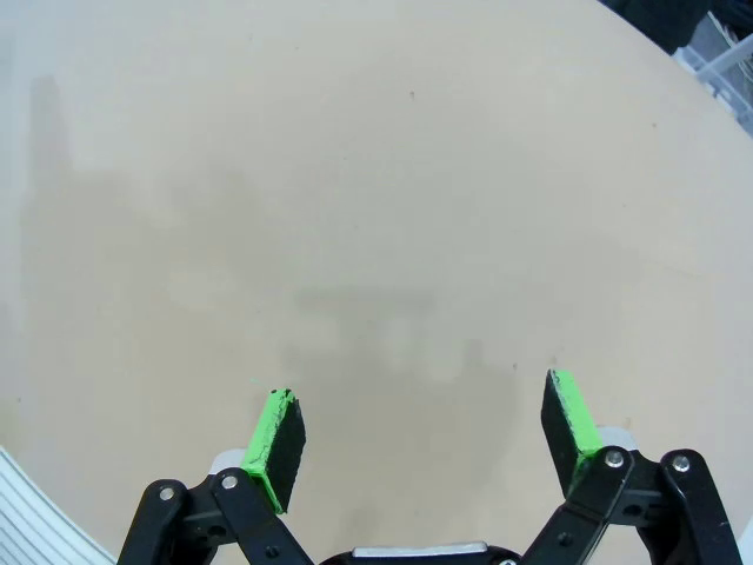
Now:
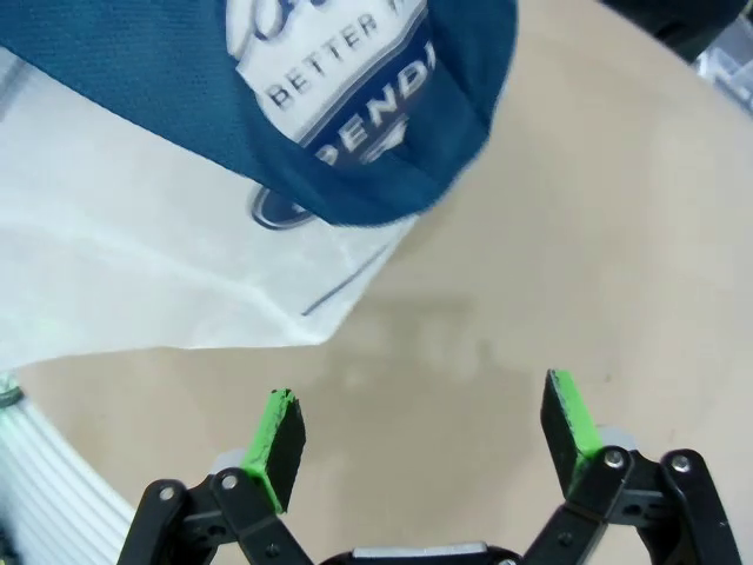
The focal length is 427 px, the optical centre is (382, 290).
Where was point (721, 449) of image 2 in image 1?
[687, 437]
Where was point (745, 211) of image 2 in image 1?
[711, 188]
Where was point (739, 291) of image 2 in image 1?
[705, 270]
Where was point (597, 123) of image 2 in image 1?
[552, 86]
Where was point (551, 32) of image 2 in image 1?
out of view
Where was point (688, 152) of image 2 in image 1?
[651, 123]
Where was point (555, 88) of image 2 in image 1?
[509, 50]
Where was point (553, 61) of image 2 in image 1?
[508, 24]
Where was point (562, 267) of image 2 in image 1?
[510, 234]
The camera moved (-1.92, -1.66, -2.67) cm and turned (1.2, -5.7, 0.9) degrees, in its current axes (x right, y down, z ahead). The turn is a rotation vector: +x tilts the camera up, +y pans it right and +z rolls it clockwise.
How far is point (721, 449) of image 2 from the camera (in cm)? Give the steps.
In image 1: (687, 437)
Lens distortion: too large to triangulate
Depth ≈ 26.3 cm
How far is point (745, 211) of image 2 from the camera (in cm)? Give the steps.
In image 1: (711, 188)
Lens distortion: too large to triangulate
Depth ≈ 29.8 cm
